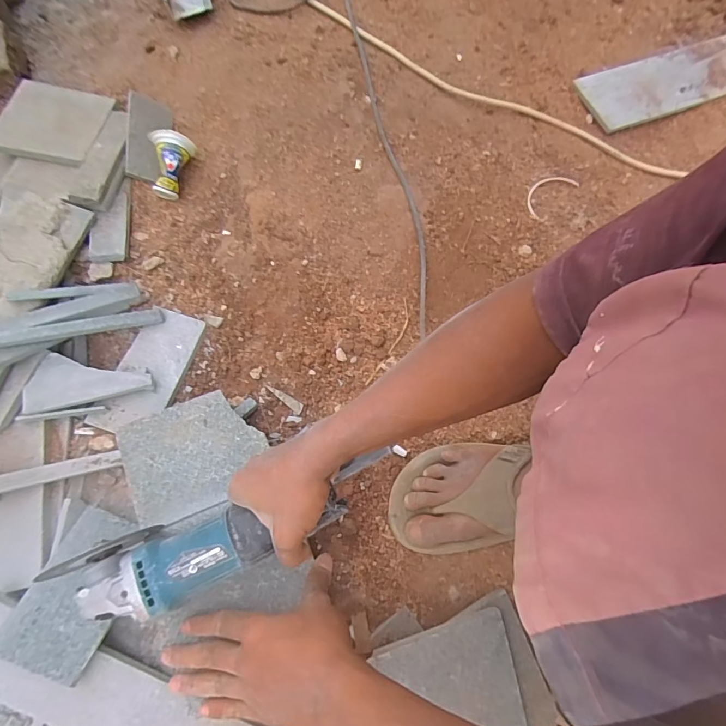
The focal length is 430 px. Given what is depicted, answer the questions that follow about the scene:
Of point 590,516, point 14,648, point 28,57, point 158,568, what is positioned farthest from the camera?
point 28,57

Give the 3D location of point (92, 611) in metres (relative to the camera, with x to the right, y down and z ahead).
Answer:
(-0.234, 0.216, 0.371)

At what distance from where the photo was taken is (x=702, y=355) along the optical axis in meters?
0.13

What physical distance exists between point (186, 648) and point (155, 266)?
49.6cm

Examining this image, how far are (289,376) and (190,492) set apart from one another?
19.2 centimetres

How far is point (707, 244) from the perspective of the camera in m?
0.21

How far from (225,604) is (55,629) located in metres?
0.18

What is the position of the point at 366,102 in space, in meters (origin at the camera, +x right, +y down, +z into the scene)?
(0.006, -0.430, 0.705)

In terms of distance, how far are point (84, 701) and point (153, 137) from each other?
28.85 inches

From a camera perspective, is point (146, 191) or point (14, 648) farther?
point (146, 191)

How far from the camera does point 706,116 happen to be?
2.274ft

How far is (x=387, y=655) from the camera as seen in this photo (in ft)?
1.42

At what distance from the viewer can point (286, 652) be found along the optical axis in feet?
1.15

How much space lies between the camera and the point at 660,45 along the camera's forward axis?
0.76 meters

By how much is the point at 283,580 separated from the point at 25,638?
0.26 meters

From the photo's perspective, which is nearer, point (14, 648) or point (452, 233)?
point (14, 648)

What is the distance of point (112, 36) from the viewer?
81.8cm

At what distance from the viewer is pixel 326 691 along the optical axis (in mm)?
318

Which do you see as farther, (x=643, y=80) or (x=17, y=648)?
(x=643, y=80)

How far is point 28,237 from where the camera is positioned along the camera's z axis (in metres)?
0.59

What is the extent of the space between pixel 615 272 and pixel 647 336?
0.393 feet

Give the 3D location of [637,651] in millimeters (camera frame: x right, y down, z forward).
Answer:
(75, 79, 117)

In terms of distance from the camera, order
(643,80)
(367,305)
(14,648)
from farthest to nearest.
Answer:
(643,80)
(367,305)
(14,648)
